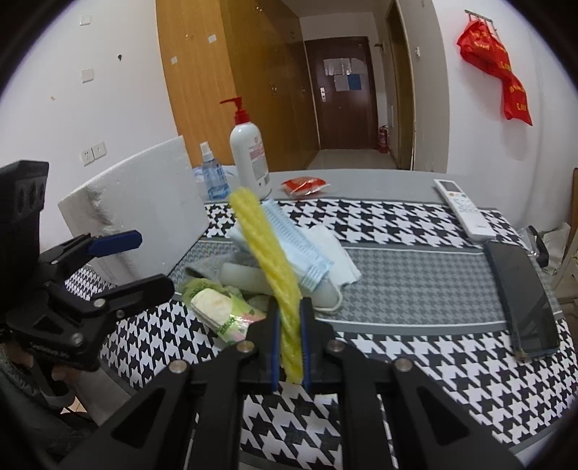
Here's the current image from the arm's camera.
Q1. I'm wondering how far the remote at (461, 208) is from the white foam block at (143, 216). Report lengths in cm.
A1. About 43.3cm.

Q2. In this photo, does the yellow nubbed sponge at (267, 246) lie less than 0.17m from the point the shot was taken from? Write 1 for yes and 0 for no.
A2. 1

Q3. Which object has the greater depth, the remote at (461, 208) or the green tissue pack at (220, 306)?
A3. The remote.

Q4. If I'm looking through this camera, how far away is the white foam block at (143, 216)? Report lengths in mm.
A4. About 223mm.

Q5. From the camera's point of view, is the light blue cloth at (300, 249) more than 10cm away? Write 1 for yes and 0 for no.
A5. 1

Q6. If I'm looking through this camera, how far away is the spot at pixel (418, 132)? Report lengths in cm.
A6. About 143.0cm.

